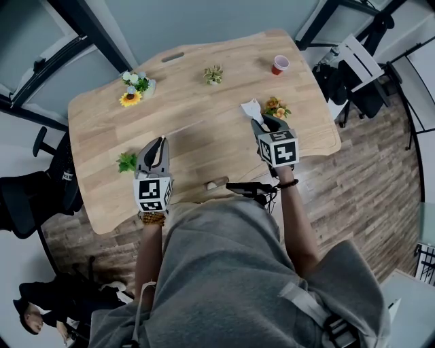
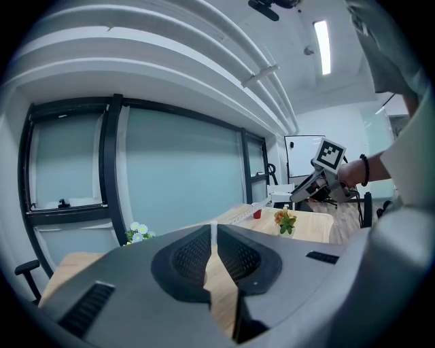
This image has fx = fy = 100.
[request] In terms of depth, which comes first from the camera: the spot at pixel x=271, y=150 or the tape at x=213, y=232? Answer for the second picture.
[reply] The tape at x=213, y=232, I think.
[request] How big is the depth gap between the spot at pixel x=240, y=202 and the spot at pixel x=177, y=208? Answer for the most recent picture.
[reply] About 0.647 metres further away.
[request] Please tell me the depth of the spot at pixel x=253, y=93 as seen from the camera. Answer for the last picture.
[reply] Roughly 1.078 metres.
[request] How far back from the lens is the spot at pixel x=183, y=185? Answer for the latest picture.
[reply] I'd estimate 0.973 metres.
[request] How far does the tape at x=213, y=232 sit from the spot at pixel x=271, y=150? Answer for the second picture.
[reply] Straight line: 2.462 metres.
